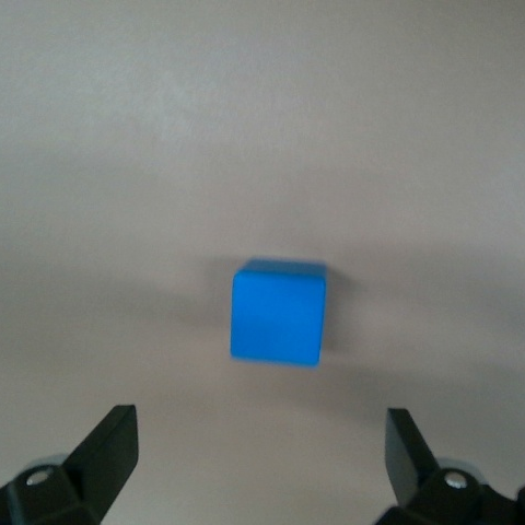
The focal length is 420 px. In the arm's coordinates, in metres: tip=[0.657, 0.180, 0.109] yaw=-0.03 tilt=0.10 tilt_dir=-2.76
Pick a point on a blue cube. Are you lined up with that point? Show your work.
Blue cube: pixel (277, 311)
Where the gripper would land: (283, 354)
Error right in the image ≈ -0.003 m
Error up in the image ≈ 0.024 m
Image right, in the arm's axes = (cos(yaw), sin(yaw)) = (cos(-0.03), sin(-0.03)) = (1.000, -0.030)
Image up, in the arm's axes = (-sin(yaw), cos(yaw)) = (0.030, 1.000)
Move = error right * image right + error up * image up = -0.003 * (1.000, -0.030) + 0.024 * (0.030, 1.000) = (-0.002, 0.024) m
Goal = tip + move = (0.657, 0.180) + (-0.002, 0.024) = (0.655, 0.204) m
Distance to move = sqrt((-0.002)^2 + 0.024^2) = 0.024 m
Lined up (within 0.02 m)? 0.024 >= 0.02, so no
